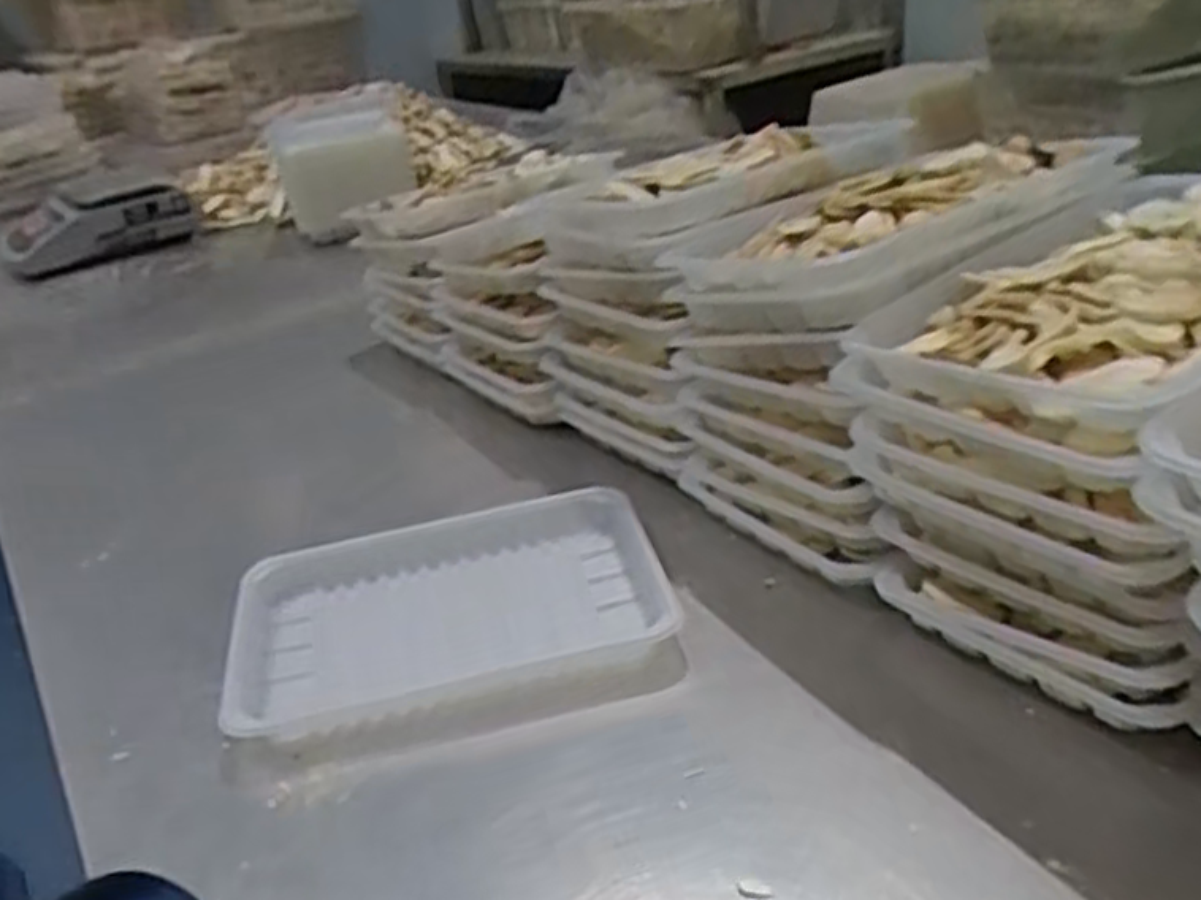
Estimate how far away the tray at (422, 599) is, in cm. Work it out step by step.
Edges: (223, 669), (662, 567)
Physical size ≈ 25.4 cm
Size in the image = √((662 - 223)² + (669 - 567)²) = 451 px
Focal length ≈ 1070 px
Distance = focal length × physical size / size in the image = 1070 × 25.4 / 451 = 60.3 cm
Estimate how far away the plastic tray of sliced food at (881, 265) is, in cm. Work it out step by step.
Edges: (664, 259), (1131, 169)
Physical size ≈ 26.6 cm
Size in the image = √((1131 - 664)² + (259 - 169)²) = 476 px
Distance = focal length × physical size / size in the image = 1070 × 26.6 / 476 = 59.8 cm
